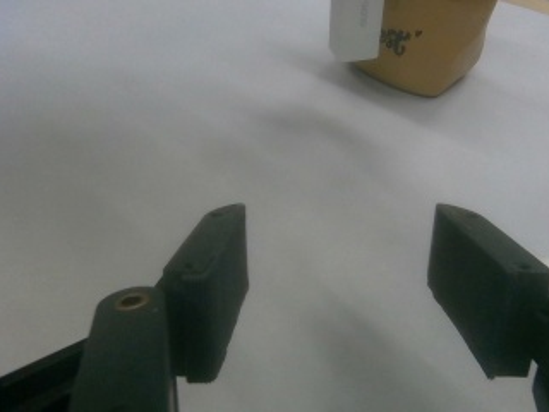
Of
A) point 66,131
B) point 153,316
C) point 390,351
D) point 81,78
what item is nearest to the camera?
point 153,316

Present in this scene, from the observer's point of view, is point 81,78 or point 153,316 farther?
point 81,78

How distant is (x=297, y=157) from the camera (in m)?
0.193

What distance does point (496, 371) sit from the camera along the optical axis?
0.070 m

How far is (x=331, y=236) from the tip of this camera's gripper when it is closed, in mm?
49

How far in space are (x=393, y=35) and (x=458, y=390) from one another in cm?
17.7

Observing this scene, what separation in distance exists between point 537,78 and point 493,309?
9.06 inches

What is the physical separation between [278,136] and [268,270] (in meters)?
0.084

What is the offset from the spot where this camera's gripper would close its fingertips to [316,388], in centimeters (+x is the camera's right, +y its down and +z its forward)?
(-0.5, 5.3, 0.9)

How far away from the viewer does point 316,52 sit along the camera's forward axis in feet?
0.867

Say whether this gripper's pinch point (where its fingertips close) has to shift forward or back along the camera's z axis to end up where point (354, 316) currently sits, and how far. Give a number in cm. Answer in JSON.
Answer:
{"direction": "forward", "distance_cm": 2.4}

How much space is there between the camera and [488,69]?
0.239 m

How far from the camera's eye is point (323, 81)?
0.239 meters

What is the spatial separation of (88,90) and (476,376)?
0.857 ft

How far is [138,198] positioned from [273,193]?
64mm

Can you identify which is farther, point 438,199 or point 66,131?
point 66,131

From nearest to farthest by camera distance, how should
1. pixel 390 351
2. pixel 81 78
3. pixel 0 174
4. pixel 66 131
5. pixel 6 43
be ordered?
pixel 390 351, pixel 0 174, pixel 66 131, pixel 81 78, pixel 6 43

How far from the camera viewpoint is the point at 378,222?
0.162 m

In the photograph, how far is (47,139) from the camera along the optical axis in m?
0.216

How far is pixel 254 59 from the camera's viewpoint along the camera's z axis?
0.862 feet

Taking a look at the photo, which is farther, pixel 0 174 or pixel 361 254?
pixel 0 174

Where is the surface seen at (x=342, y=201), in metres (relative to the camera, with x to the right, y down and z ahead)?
(0.032, -0.002, 0.171)

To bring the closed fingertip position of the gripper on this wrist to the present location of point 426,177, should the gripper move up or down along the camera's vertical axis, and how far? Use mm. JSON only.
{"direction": "up", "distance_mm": 20}

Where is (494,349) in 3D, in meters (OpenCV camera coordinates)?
(0.043, 0.028, 0.069)

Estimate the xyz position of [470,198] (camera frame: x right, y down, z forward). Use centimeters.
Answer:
(9.2, -0.4, 16.7)

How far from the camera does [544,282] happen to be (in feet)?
0.207

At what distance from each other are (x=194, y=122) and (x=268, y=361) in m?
0.142
